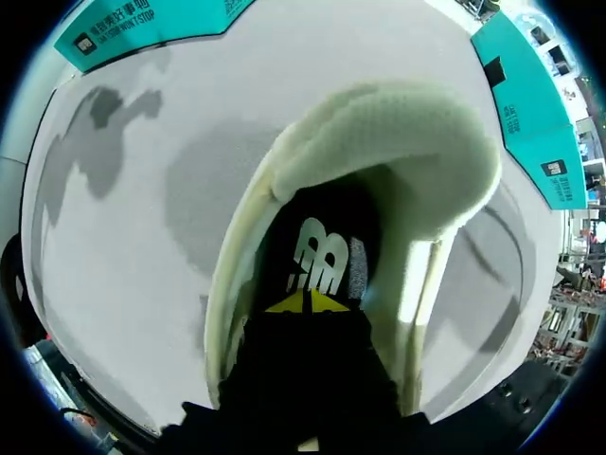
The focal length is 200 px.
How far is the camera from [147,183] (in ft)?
0.423

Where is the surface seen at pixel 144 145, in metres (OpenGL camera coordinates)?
(-0.148, 0.066, -0.129)

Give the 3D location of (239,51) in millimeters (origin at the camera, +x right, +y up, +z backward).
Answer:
(-67, 165, -139)

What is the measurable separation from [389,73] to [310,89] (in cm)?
9.1

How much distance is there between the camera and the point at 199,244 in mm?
134

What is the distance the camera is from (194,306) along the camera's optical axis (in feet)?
0.430

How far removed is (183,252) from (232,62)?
0.176 metres

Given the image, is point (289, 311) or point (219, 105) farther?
point (219, 105)

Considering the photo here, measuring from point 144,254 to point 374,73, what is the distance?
0.268 m

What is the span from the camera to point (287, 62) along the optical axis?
5.63 inches

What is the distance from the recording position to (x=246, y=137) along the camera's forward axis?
139mm

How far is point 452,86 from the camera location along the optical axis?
164mm

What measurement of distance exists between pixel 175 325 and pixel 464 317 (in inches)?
11.80

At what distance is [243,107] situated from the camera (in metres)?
0.139

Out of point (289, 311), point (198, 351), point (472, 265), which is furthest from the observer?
point (472, 265)

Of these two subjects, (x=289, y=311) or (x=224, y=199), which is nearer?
(x=289, y=311)

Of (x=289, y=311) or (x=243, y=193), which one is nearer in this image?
(x=289, y=311)

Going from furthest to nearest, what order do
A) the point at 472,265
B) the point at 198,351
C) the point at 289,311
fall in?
the point at 472,265 → the point at 198,351 → the point at 289,311

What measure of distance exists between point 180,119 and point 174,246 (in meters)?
0.108

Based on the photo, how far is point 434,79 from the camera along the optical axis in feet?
0.526

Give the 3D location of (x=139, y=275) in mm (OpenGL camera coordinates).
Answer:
(-147, -50, -125)

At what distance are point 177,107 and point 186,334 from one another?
0.656 ft

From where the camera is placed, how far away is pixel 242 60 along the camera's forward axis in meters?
0.139
